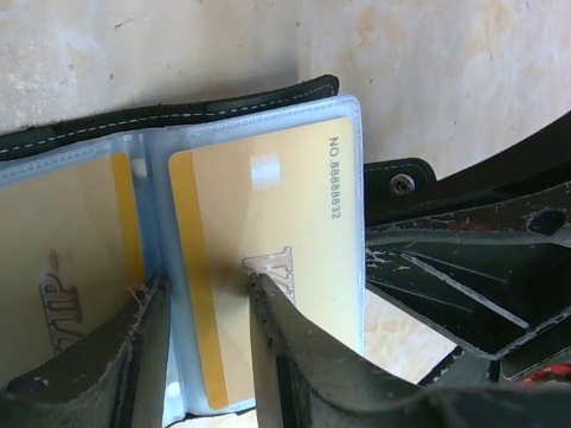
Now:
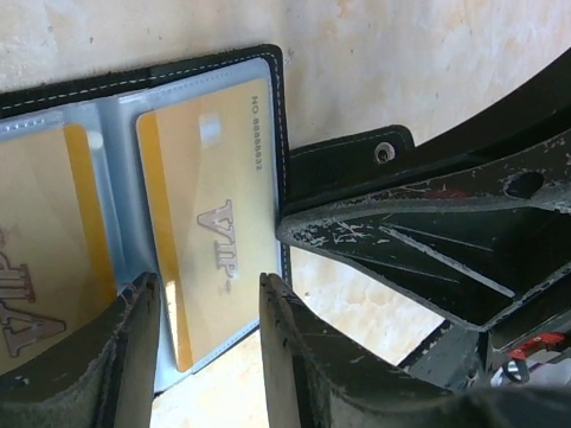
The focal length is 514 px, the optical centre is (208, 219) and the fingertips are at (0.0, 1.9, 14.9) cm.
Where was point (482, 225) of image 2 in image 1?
[501, 258]
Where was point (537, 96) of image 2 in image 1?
[558, 139]
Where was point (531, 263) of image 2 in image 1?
[546, 296]
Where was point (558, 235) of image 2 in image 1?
out of view
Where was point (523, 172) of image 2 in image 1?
[545, 210]
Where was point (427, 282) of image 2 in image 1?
[442, 310]
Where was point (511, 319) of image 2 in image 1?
[523, 349]
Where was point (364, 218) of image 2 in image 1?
[387, 245]
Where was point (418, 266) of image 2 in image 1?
[435, 293]
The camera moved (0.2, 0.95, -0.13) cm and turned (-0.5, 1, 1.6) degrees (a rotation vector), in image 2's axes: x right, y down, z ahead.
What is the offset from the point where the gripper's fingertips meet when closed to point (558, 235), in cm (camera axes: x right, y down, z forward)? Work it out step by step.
In image 1: out of view, so can't triangulate
Depth ~ 14.9 cm
Right of the camera ~ 10.3 cm
Down from the camera ~ 0.5 cm
Offset = (right, down, depth) - fingertips = (10.3, 0.5, 14.9) - (0.0, 1.9, 14.9) = (10.3, -1.4, 0.0) cm
Would closing now pinch that exact spot? no
